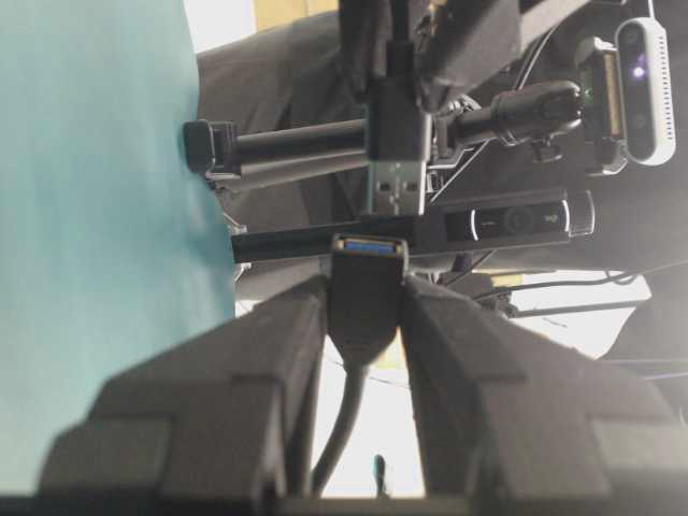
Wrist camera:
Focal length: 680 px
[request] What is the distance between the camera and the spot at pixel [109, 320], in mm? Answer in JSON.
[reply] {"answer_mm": 351}
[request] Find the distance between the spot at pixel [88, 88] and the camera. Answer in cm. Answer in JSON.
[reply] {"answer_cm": 35.6}
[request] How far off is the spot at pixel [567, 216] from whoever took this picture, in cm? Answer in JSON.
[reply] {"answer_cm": 44.2}
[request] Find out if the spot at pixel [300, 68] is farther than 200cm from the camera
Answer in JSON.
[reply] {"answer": false}
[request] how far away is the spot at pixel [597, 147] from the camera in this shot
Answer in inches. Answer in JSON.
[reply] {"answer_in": 17.3}
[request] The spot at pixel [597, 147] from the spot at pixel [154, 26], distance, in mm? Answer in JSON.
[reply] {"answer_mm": 296}
